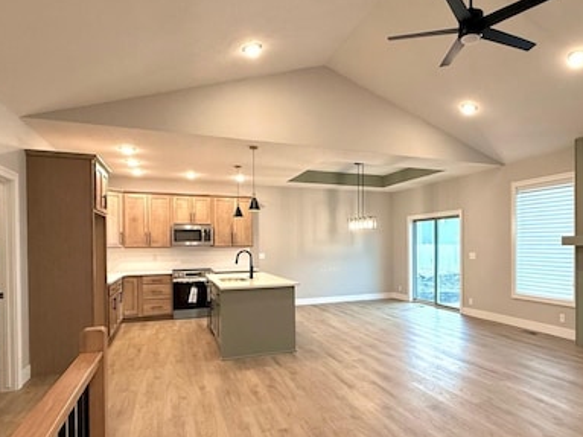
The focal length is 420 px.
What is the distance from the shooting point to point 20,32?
3129mm

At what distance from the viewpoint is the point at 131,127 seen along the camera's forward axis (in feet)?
16.0

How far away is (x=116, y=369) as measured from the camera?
16.1 feet

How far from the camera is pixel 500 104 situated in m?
5.08

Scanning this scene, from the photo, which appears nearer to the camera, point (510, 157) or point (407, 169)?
point (510, 157)

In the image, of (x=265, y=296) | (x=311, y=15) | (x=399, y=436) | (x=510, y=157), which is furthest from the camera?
(x=510, y=157)

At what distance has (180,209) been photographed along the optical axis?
27.7 feet

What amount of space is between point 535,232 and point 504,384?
320cm

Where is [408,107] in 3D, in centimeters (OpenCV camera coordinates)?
(168, -154, 590)

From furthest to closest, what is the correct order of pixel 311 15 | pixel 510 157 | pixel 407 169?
pixel 407 169 → pixel 510 157 → pixel 311 15

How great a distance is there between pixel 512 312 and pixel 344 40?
4915 mm

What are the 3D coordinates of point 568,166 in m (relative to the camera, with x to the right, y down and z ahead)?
(3.91, -0.73, 5.55)

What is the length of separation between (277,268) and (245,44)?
585 cm

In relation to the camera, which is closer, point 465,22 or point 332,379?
point 465,22

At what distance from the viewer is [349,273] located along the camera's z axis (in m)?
9.86

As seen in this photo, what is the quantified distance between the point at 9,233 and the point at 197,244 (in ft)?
13.8

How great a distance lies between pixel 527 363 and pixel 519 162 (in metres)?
3.36

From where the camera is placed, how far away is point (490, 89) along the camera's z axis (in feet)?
15.9

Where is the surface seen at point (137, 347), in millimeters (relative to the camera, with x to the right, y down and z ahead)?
(-1987, 1739, 5846)

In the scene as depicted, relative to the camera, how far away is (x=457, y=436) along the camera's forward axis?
283 cm

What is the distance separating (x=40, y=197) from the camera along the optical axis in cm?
477

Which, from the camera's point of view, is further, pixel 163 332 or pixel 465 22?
pixel 163 332

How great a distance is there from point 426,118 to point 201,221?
4.73 meters
